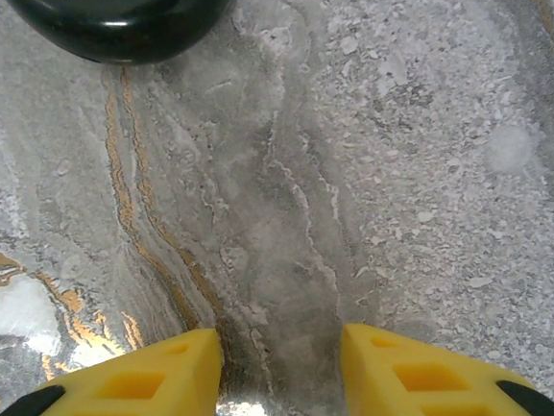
For this image, determine the depth of the bare tabletop near [350, 163]. (Unit: centimeters) A rough figure will do. Format: JSON
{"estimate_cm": 9}
What depth does the camera see pixel [5, 207] at? (Unit: centimeters) A rough figure will do. Format: JSON
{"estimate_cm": 9}
i need the depth for pixel [284, 254]
(Unit: centimeters) A rough figure will do. Format: JSON
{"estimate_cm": 9}
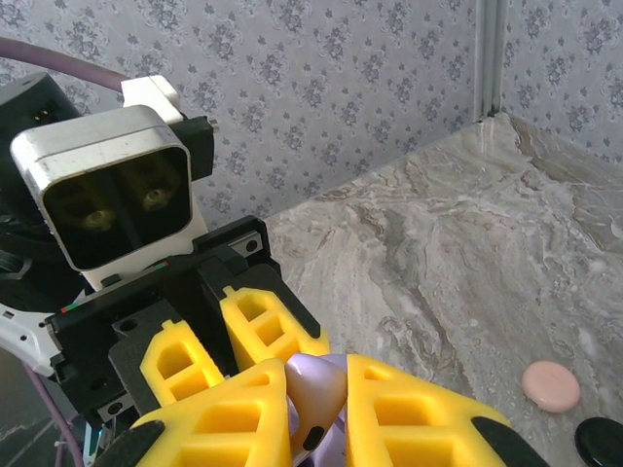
For this image, determine the depth of the earbud near [321, 390]. (Unit: centimeters) A rough figure will do. Format: JSON
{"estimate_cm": 8}
What depth does the camera see the pink disc near [552, 386] at? (Unit: centimeters) A rough figure will do. Format: JSON
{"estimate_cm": 37}
i need the depth for the black disc near [599, 443]
(Unit: centimeters) A rough figure will do. Format: JSON
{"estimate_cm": 33}
